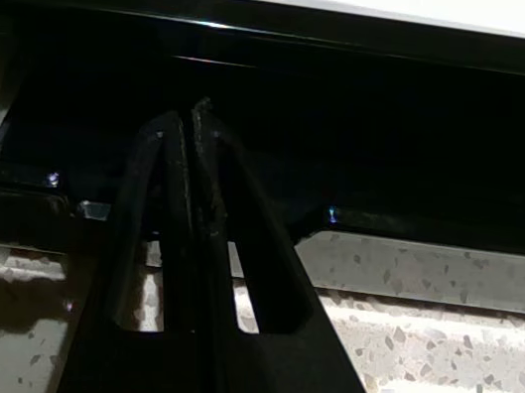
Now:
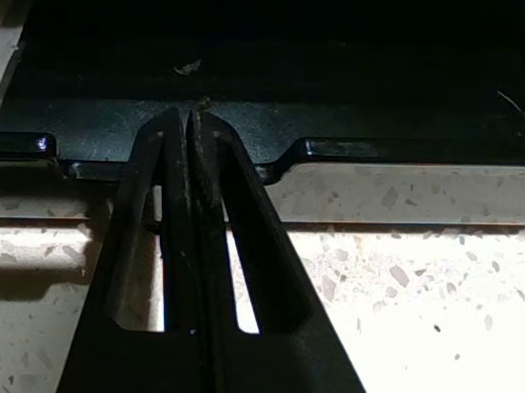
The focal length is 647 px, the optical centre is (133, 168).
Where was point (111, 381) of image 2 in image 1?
on the gripper
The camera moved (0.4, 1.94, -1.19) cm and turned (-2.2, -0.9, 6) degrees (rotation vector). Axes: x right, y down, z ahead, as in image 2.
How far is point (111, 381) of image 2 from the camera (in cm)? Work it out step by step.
Same point in image 1: it moves with the camera, so can't triangulate
Depth ≈ 6.9 cm
